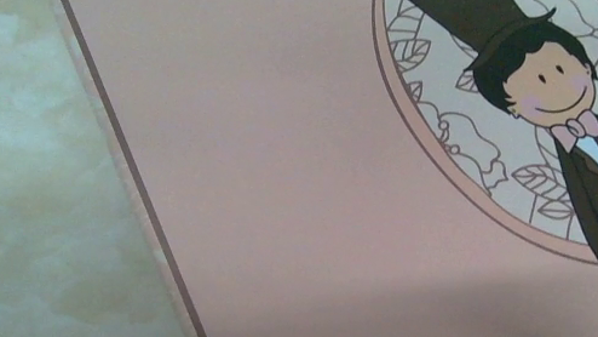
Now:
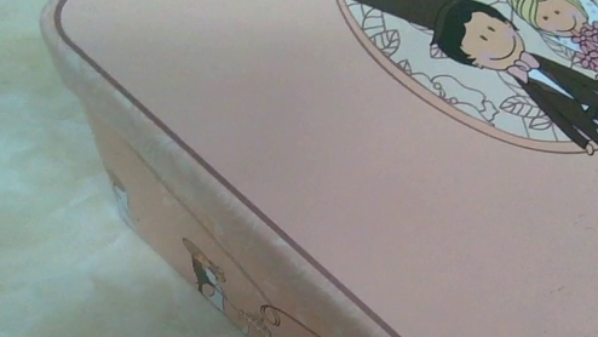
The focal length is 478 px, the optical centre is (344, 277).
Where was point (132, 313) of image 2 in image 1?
[157, 285]
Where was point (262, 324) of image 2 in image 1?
hidden
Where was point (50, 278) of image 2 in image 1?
[79, 245]
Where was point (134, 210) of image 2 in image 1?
hidden
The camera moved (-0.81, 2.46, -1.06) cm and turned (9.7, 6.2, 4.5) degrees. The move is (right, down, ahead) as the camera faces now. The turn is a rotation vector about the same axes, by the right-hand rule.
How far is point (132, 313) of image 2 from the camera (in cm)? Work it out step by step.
In image 1: (157, 285)
Lens distortion: small
Without the rotation = (157, 285) rotated by (-9.7, -6.2, -4.5) degrees = (94, 388)
Disparity in y = 388 − 313 = 75 px
Pixels from centre = 388 − 277 = 111 px
Depth = (focal length × move down − pixels from centre × move ahead) ÷ disparity = (478 × 2.46 − 111 × (-1.06)) ÷ 75 = (1175.88 − (-117.66)) ÷ 75 = 1293.54 ÷ 75 = 17.2 cm
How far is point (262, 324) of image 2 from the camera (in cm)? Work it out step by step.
In image 1: hidden, so can't triangulate
Depth ≈ 15.3 cm
